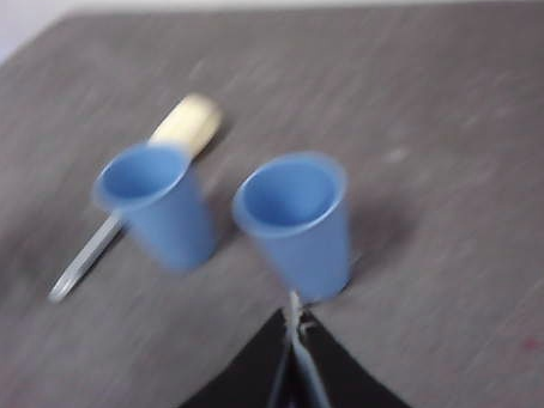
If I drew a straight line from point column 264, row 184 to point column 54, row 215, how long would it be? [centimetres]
31.6 cm
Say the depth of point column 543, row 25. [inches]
24.9 in
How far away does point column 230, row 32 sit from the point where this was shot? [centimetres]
83.5 cm
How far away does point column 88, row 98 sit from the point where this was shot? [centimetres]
80.6 cm
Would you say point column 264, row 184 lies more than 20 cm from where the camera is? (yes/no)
yes
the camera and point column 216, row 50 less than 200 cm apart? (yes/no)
yes
